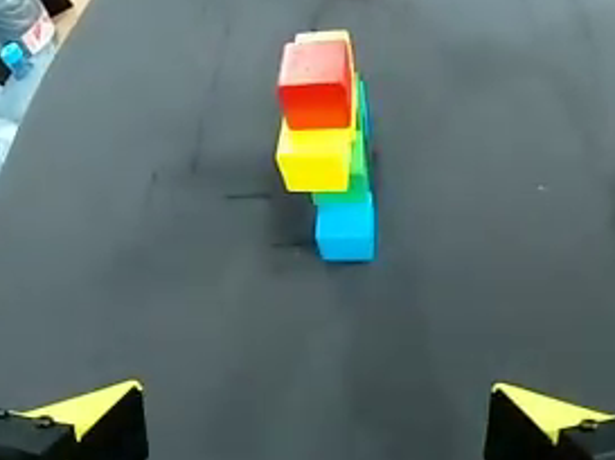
Suppose the image is mirrored top-to-bottom; is the red cube at [316, 77] then positioned higher in it than the blue cube at [345, 231]?
no
A graduated filter darkens the photo progressively toward its top edge. Which of the yellow cube at [316, 156] or the red cube at [316, 77] gets darkened more?
the red cube
